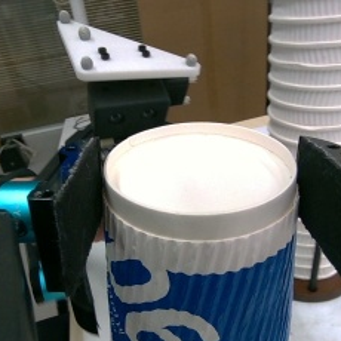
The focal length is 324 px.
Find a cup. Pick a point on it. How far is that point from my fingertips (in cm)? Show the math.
Where the fingertips would meet: pixel (199, 196), depth ≈ 11.2 cm
Cup: pixel (200, 245), depth ≈ 7.7 cm
Ahead = object depth − fingertip depth = 7.7 − 11.2 = -3.5 cm
Right of the fingertips ≈ -0.2 cm
Down from the fingertips ≈ 1.0 cm
Total distance = √(ahead² + right² + down²) = √((-3.5)² + (-0.2)² + 1.0²) = 3.6 cm
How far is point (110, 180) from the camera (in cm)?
9.1
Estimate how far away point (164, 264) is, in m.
0.081
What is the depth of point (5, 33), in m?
2.321
